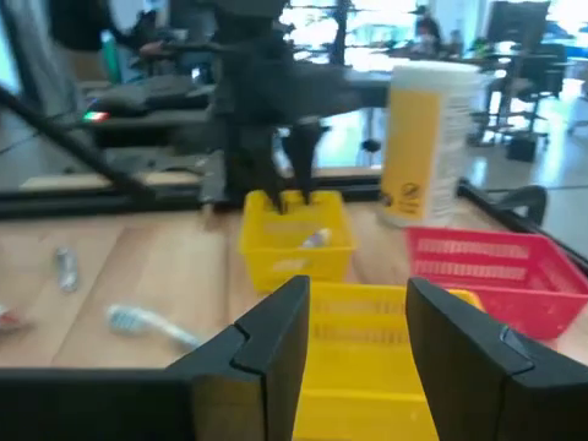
How far away from the viewer does the surface at <352, 202> sit?
A) 136.3 centimeters B) 29.1 centimeters C) 62.9 centimeters
Answer: C) 62.9 centimeters
Which one is farther, camera-wise: the surface at <239, 188> or the surface at <458, 168>?
A) the surface at <239, 188> B) the surface at <458, 168>
Answer: A) the surface at <239, 188>
Distance of the surface at <412, 38> from the lens?
A) 384.7 centimeters B) 182.6 centimeters
Answer: A) 384.7 centimeters
Which sits in front relative to the camera, the surface at <178, 355> or the surface at <566, 131>?
A) the surface at <566, 131> B) the surface at <178, 355>
Answer: B) the surface at <178, 355>
Please report the distance between the lens and the surface at <200, 210>.
A) 117.3 centimeters B) 83.7 centimeters C) 59.8 centimeters
Answer: C) 59.8 centimeters
Could you tell me how far apart the surface at <178, 355> and the surface at <458, 168> really are?
A) 62.0 centimeters B) 40.4 centimeters
Answer: B) 40.4 centimeters
